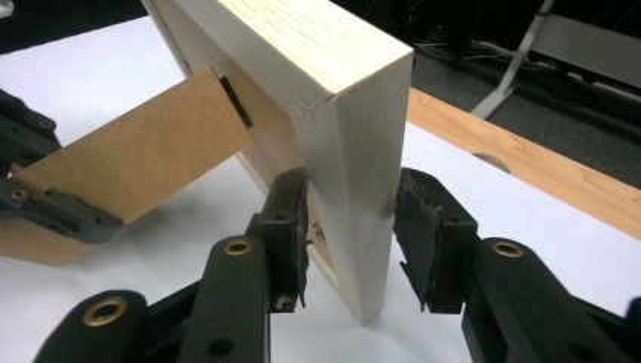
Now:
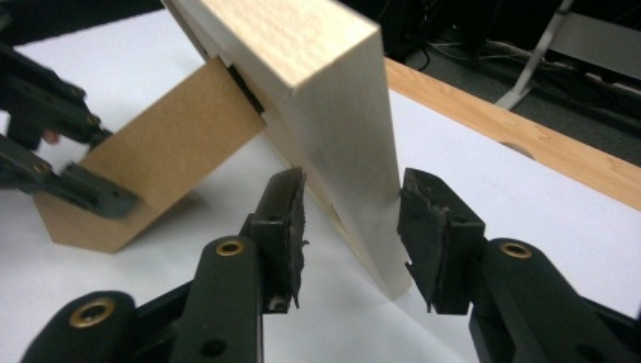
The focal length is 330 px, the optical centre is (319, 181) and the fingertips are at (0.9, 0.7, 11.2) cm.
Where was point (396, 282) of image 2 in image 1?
[371, 304]
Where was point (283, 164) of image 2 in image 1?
[255, 180]
